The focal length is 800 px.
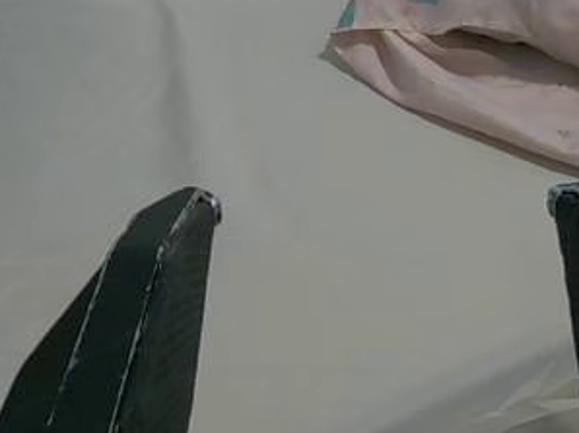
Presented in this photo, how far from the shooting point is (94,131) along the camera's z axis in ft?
2.02

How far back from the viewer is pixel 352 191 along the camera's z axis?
54.2 cm

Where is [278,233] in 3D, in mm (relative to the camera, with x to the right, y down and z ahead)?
(-7, 10, 526)

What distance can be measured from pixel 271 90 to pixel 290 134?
0.06 meters

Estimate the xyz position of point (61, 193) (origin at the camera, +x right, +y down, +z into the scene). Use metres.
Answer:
(-0.167, -0.019, 0.575)

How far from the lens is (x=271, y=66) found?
0.64m

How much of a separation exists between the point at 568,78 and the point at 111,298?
559mm

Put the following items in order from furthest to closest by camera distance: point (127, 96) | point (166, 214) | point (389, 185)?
point (127, 96)
point (389, 185)
point (166, 214)

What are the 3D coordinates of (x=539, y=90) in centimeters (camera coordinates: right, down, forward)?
(19.1, -9.7, 57.6)

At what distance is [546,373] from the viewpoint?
0.47 meters

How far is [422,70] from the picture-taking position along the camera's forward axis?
1.900 feet

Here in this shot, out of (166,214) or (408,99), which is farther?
(408,99)

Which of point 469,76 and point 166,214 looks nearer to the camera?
point 166,214

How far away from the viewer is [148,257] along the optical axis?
0.09 meters

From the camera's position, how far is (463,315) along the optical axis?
0.48 meters

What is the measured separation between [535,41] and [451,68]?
66 mm

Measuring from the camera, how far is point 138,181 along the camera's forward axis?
1.872 feet

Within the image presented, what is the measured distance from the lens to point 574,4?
1.766ft

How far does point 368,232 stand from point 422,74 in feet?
0.46

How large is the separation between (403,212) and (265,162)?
0.360 feet

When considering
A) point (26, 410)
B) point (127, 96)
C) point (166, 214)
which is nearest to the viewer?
point (26, 410)

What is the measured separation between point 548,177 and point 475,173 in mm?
51

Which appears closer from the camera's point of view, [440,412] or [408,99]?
[440,412]
